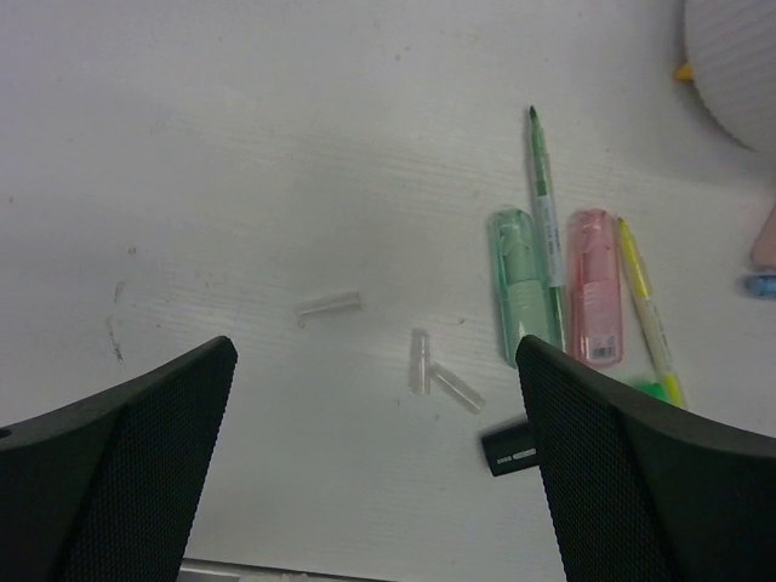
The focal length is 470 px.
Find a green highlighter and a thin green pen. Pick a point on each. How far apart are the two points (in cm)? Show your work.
Green highlighter: at (521, 281), depth: about 24.5 cm
Thin green pen: at (542, 184), depth: about 24.5 cm
Offset across the image: about 5.2 cm
Depth offset = 24.5 - 24.5 = 0.0 cm
Total distance = sqrt(offset across the image^2 + depth offset^2) = sqrt(5.2^2 + 0.0^2) = 5.2 cm
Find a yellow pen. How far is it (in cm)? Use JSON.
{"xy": [637, 278], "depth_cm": 25.6}
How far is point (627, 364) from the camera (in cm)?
26.8
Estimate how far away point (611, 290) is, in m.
0.250
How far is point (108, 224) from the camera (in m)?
0.237
